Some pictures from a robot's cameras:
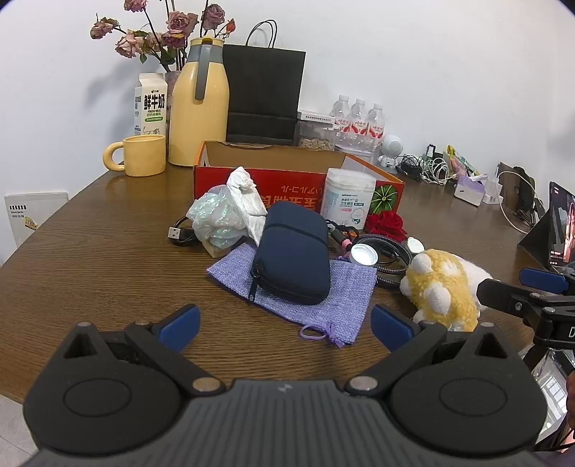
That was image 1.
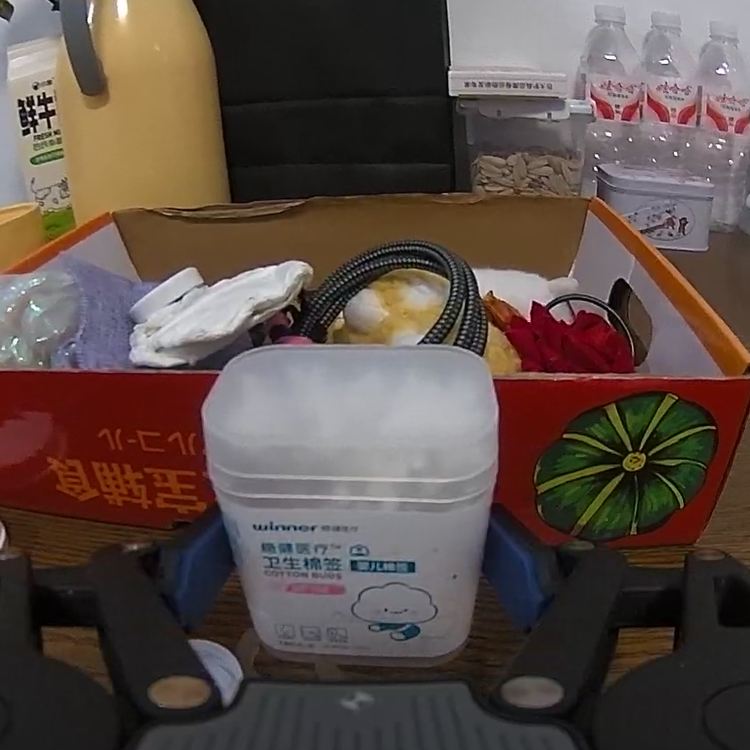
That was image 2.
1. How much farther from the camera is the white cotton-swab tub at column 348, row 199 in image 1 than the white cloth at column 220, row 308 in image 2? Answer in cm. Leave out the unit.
11.0
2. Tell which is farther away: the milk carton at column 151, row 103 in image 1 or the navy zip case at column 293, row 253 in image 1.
milk carton
